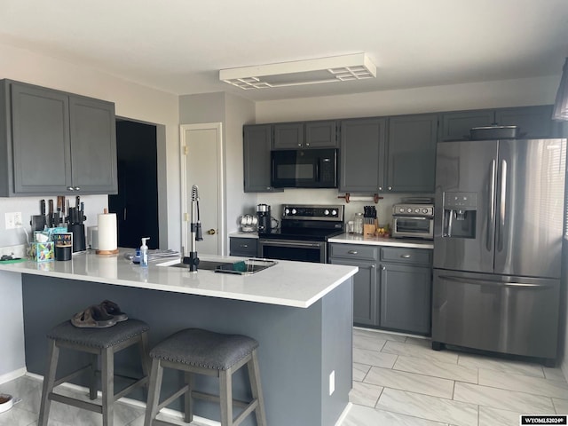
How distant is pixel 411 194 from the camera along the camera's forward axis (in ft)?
15.2

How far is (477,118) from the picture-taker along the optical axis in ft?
13.4

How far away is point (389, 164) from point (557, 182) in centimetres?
150

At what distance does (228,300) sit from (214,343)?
1.10 ft

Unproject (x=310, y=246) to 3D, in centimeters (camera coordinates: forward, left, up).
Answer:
(443, -26, -33)

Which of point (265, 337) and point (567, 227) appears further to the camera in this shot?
point (567, 227)

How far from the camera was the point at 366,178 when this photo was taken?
4.55 m

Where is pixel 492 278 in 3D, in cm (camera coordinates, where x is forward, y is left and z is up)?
(358, -166, -52)

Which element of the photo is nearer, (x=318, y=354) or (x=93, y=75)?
(x=318, y=354)

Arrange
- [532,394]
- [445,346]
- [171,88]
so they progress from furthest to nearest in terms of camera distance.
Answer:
[171,88]
[445,346]
[532,394]

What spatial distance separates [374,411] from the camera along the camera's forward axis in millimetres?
2809

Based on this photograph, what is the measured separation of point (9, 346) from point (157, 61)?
2399 millimetres

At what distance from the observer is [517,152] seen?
3.44 meters

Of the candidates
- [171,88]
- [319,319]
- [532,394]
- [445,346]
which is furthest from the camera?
[171,88]

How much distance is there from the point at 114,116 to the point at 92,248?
1.08 m

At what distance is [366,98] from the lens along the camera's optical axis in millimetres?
4820

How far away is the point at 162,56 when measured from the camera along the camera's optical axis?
3455 mm

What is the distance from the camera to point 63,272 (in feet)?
8.75

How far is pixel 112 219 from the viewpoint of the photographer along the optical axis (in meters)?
3.38

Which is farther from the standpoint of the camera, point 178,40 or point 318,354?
point 178,40

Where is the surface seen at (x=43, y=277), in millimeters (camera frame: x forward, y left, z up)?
(3174, 1693, -454)

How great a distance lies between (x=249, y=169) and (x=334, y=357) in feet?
9.63

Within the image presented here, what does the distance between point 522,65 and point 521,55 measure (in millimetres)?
320
